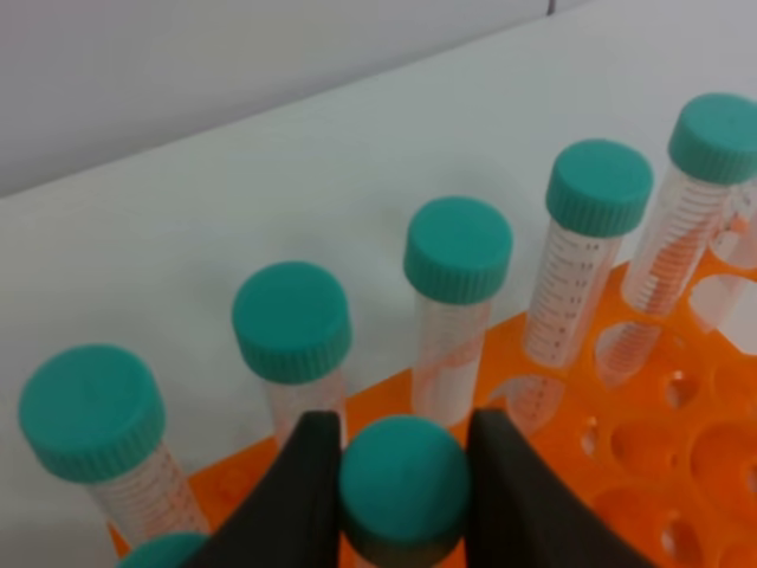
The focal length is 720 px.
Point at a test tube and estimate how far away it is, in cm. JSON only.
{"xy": [405, 485], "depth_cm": 10.6}
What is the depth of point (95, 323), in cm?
26.4
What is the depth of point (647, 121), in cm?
34.4
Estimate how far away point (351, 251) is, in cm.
28.9
